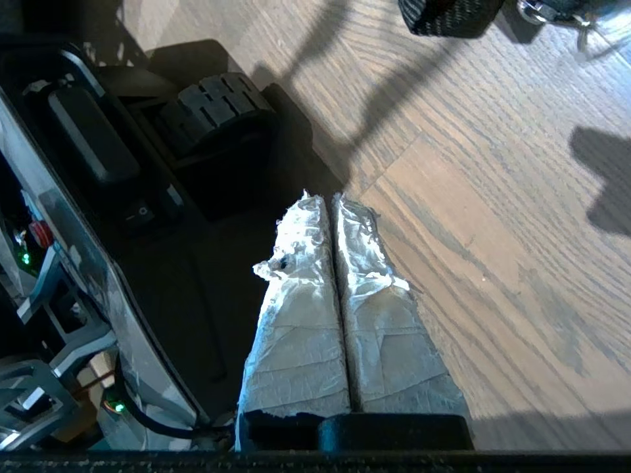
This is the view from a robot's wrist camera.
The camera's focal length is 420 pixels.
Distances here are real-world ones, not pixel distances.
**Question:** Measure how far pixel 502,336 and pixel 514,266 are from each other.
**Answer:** 79 mm or so.

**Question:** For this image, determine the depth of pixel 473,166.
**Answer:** Maybe 371 mm.

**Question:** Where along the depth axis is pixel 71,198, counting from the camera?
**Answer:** Roughly 295 mm from the viewpoint.

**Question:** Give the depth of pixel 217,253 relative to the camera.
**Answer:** Depth: 361 mm.

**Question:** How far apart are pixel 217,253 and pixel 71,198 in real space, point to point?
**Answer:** 120 mm or so.

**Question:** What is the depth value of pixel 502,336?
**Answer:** I'd estimate 417 mm.

